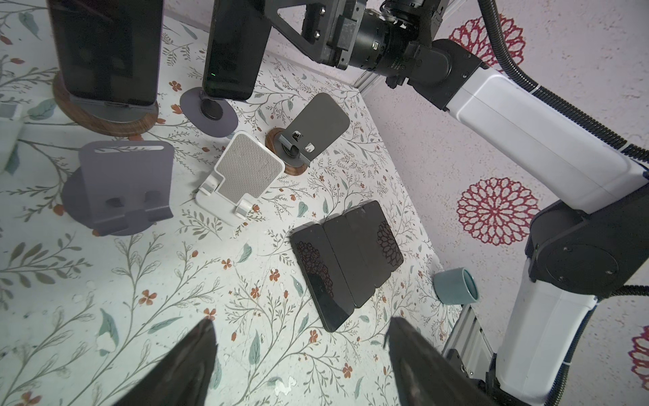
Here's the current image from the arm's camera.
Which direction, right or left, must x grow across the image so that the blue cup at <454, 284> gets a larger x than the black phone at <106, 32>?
right
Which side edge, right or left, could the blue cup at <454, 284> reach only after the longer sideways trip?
left
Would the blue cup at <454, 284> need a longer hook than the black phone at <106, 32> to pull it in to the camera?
yes
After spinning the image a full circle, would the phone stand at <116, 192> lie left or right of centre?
left
